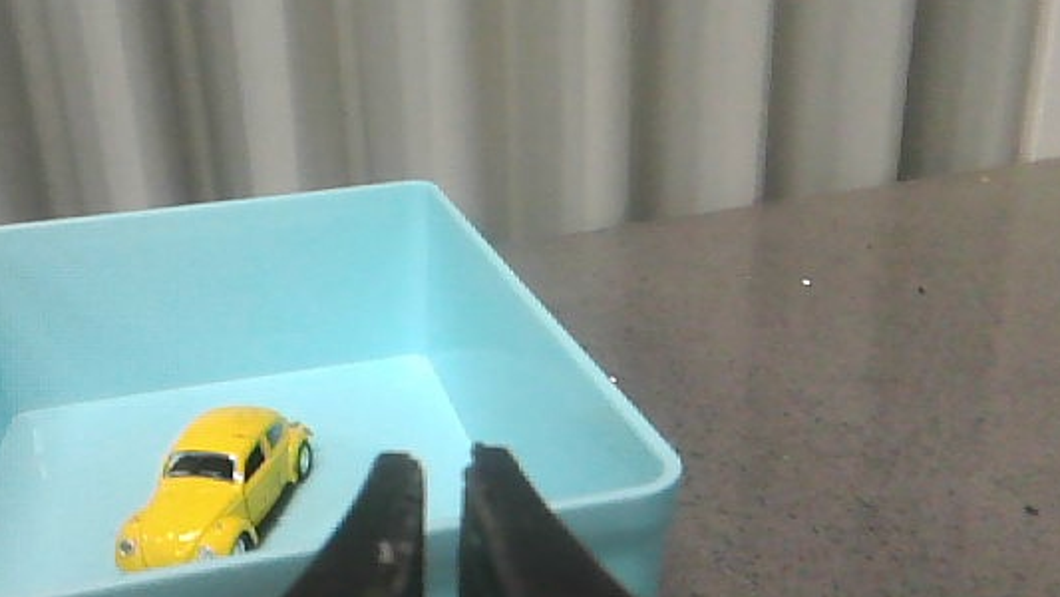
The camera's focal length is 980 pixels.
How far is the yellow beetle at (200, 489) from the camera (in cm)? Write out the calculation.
Actual size ≈ 4.7 cm
Edge pixels: (164, 463), (261, 532)
Apparent size = √((261 - 164)² + (532 - 463)²) = 119 px
Distance from the camera = focal length · actual size / apparent size = 980 · 4.7 / 119 = 38.7 cm
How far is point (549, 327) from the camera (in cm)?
32.9
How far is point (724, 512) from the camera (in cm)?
40.0
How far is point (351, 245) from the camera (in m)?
0.513
